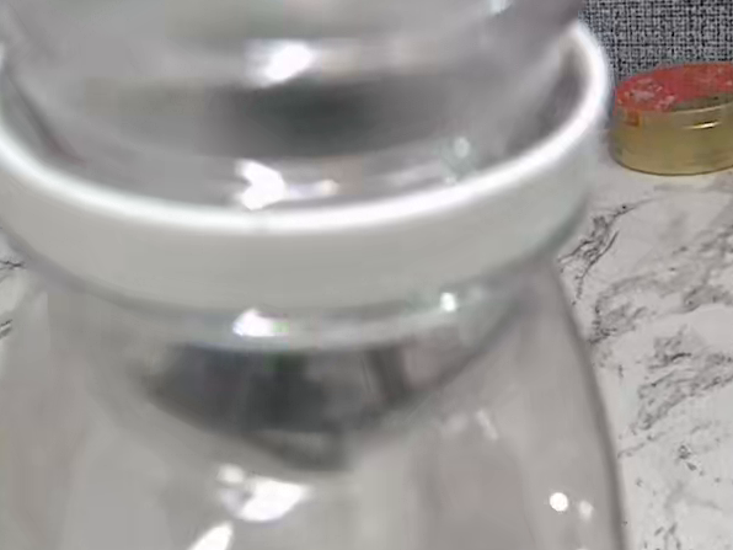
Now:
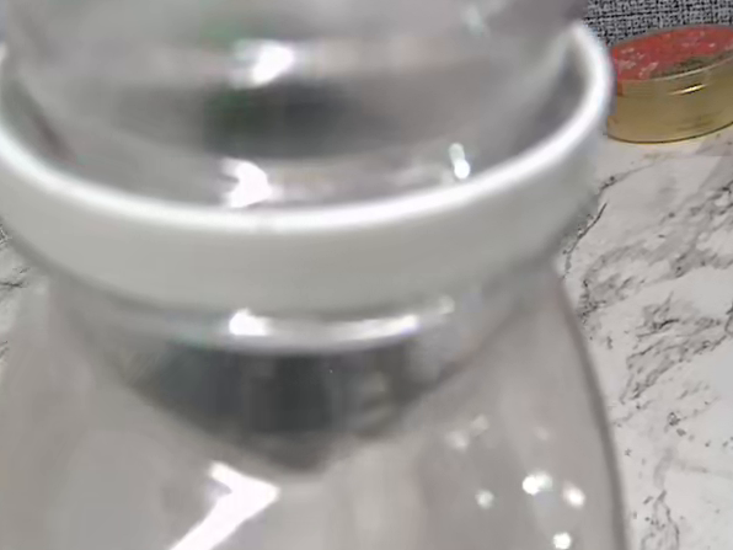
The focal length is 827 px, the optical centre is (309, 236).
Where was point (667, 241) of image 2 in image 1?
[678, 275]
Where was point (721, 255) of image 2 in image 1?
[732, 293]
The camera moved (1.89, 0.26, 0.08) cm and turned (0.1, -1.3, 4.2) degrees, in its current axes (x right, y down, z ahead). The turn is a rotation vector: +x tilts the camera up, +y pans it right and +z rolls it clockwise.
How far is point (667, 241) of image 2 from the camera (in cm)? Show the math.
In image 1: (678, 275)
Lens distortion: small
Corrected for the turn = (678, 275) rotated by (-0.1, 1.3, -4.2) degrees = (703, 249)
Disparity in x = 703 − 667 = 36 px
Pixels from centre = 703 − 309 = 394 px
Depth = (focal length × move right − pixels from centre × move ahead) / disparity = (827 × 1.89 − 394 × 0.08) / 36 = (1563.03 − 31.52) / 36 = 1531.51 / 36 = 42.5 cm
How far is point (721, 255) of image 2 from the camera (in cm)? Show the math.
In image 1: (732, 293)
Lens distortion: small
Corrected for the turn = (732, 293) rotated by (-0.1, 1.3, -4.2) degrees = (759, 263)
Disparity in x = 759 − 721 = 38 px
Pixels from centre = 759 − 309 = 450 px
Depth = (focal length × move right − pixels from centre × move ahead) / disparity = (827 × 1.89 − 450 × 0.08) / 38 = (1563.03 − 36) / 38 = 1527.03 / 38 = 40.2 cm
